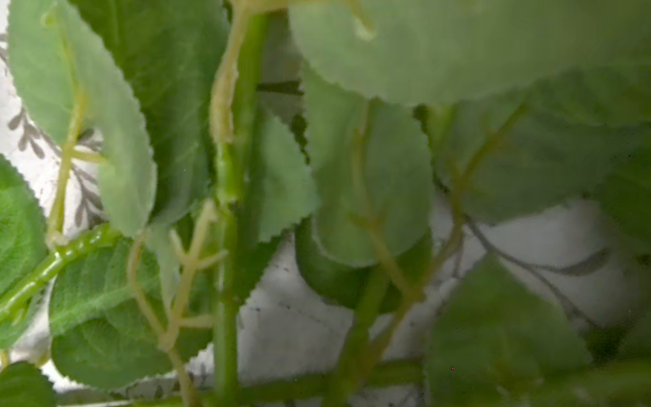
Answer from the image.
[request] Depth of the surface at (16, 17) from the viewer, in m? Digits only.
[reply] 0.099
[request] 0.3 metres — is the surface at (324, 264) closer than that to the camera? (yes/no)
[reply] yes
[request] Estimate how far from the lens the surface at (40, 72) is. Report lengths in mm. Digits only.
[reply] 99
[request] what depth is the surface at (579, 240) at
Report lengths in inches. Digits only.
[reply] 4.6
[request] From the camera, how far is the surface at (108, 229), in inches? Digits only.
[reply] 4.0
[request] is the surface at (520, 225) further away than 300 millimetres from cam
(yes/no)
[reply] no
